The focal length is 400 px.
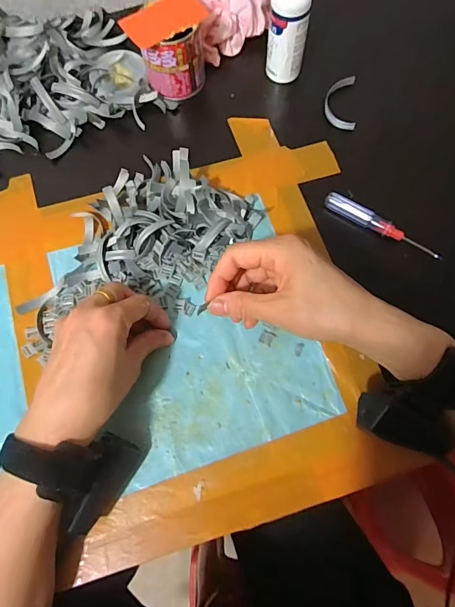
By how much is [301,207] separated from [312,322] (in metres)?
0.170

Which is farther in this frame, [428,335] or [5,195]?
[5,195]

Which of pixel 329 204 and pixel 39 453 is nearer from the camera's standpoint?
pixel 39 453

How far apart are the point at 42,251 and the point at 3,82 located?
19.7 cm

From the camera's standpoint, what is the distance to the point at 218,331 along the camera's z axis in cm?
36.5

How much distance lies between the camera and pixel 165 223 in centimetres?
37.5

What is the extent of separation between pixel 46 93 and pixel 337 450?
46.5cm

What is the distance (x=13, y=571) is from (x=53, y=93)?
44.5cm

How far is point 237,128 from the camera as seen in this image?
1.429 feet

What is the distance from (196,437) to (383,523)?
0.680m

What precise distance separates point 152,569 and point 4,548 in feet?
2.718

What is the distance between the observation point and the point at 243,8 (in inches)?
17.22

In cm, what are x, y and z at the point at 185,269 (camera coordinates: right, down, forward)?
(-4.0, -3.3, 38.0)

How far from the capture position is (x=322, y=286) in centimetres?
27.5

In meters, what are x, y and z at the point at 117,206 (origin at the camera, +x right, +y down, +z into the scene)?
(-0.108, -0.095, 0.389)

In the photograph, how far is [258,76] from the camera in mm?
474

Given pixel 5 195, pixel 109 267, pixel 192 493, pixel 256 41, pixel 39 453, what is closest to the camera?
pixel 39 453

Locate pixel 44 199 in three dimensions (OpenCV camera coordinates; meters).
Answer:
(-0.195, -0.111, 0.421)

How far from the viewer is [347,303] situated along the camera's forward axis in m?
0.273

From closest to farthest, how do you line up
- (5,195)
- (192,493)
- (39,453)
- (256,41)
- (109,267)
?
(39,453) → (192,493) → (109,267) → (5,195) → (256,41)

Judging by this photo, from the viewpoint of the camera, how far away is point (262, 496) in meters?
0.322

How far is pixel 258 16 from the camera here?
0.450 meters

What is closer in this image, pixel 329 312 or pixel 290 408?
pixel 329 312
